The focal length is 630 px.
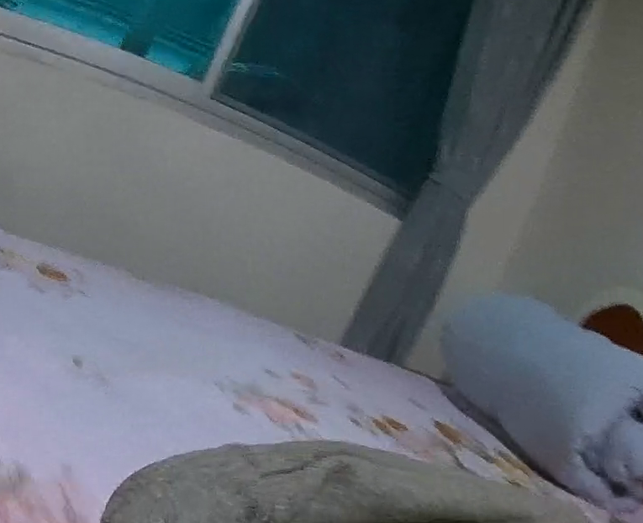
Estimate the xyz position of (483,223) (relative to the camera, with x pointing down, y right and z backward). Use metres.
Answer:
(-0.152, 0.580, -2.208)

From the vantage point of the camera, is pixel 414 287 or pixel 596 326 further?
pixel 414 287

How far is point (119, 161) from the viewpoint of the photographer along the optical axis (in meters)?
1.63

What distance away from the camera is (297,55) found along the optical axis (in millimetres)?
1879

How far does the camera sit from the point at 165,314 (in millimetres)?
984

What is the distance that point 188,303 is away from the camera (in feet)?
3.75

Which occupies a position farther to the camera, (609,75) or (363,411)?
(609,75)

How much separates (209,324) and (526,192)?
1.60 m

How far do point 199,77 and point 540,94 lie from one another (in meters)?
1.18

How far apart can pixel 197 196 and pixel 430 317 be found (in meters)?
0.90

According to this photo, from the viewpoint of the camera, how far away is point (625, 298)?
174.7cm

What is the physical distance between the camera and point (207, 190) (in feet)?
5.79

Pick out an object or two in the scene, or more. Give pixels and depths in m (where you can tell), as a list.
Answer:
- grey-beige soft knit pants (361, 508)
- rolled pale-blue blanket (571, 390): 1.189 m

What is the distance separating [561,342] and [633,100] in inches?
47.62

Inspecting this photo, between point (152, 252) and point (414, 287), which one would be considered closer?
point (152, 252)

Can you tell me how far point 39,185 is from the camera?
5.023 ft

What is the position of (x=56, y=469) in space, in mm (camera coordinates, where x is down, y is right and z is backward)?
(143, -185, -396)

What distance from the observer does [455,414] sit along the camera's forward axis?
1320mm
